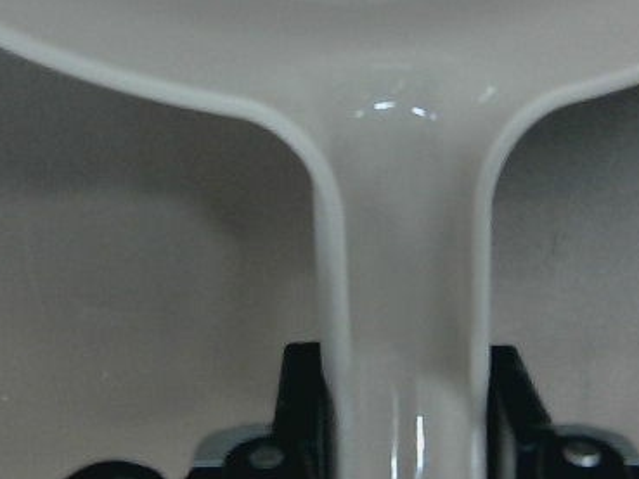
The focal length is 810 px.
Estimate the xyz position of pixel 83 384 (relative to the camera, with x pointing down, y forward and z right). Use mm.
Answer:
(40, 226, -64)

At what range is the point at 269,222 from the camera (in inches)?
8.27

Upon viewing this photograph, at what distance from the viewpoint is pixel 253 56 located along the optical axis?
0.163 metres

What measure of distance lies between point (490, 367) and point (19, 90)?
4.90 inches

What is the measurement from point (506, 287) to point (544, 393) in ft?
0.128

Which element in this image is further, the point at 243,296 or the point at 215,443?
the point at 243,296

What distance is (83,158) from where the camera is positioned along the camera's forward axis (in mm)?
199

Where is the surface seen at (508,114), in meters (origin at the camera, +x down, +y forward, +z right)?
(-0.023, 0.148, 0.035)

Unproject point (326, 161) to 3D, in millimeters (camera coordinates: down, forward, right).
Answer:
(-15, 150, 1)

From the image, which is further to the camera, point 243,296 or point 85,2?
point 243,296

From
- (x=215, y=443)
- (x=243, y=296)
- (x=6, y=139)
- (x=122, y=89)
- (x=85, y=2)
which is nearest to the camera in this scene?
(x=215, y=443)

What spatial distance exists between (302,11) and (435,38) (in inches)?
1.32

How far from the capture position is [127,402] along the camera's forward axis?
23.0 centimetres

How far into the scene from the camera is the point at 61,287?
0.213m

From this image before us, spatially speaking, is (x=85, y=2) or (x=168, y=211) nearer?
(x=85, y=2)

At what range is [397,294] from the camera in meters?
0.159

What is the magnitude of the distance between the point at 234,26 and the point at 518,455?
0.104 meters

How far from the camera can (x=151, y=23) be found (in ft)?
0.540

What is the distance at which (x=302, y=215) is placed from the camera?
21.0 cm

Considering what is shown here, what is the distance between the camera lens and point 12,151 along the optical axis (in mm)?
196

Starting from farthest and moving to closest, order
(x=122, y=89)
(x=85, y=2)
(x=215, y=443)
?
(x=85, y=2) → (x=122, y=89) → (x=215, y=443)

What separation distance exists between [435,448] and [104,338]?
10.1 cm

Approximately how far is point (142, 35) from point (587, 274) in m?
0.138
